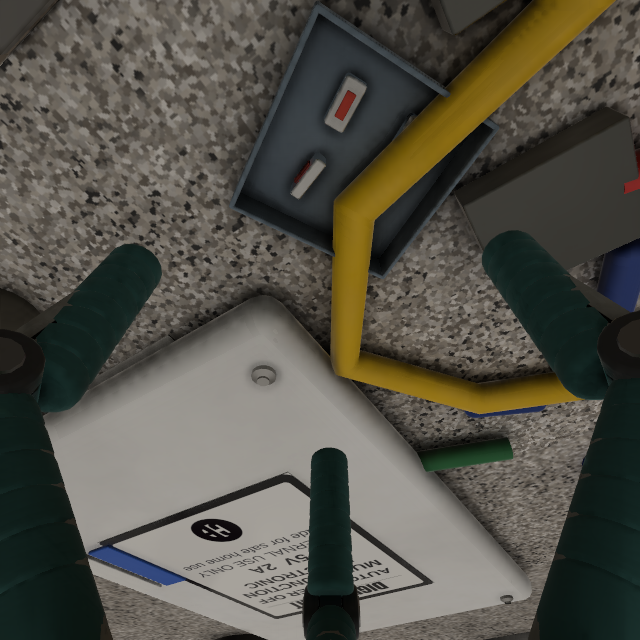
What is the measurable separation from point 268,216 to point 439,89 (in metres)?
0.13

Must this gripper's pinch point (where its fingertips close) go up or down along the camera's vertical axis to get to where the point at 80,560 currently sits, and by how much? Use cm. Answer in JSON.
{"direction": "down", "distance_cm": 2.6}

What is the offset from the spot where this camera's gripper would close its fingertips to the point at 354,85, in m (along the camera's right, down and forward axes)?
(0.018, -0.140, 0.111)

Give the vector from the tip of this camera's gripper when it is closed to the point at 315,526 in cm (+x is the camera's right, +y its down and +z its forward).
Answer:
(-0.3, 6.0, 0.7)

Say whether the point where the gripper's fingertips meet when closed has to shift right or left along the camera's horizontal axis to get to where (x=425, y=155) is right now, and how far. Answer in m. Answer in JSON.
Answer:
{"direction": "right", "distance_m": 0.060}

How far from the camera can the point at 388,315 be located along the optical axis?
1.194ft

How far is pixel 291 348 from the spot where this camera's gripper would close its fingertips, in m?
0.20

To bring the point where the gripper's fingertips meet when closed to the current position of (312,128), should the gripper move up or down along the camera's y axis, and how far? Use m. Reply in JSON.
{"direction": "up", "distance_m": 0.126}

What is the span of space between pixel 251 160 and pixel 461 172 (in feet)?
0.42

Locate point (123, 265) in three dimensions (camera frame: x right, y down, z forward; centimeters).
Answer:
(-4.7, -1.3, 10.2)

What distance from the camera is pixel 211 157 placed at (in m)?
0.28

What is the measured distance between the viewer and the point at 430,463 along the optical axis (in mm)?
470

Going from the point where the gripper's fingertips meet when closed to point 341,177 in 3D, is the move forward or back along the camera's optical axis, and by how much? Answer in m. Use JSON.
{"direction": "forward", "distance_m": 0.153}

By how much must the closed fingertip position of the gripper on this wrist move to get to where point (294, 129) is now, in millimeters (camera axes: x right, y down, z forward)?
(-17, -125, 133)

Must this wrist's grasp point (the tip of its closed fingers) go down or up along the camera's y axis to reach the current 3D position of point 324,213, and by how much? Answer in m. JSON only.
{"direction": "up", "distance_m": 0.082}

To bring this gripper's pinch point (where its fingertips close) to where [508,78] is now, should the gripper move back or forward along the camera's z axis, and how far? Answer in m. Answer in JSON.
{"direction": "forward", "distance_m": 0.090}

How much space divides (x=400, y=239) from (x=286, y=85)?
0.414 ft

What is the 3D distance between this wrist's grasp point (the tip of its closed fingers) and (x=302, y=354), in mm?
211

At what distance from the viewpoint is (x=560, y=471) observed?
53.0 cm

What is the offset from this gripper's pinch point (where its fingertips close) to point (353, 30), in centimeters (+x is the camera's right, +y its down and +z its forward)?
(1.6, -15.1, 8.2)
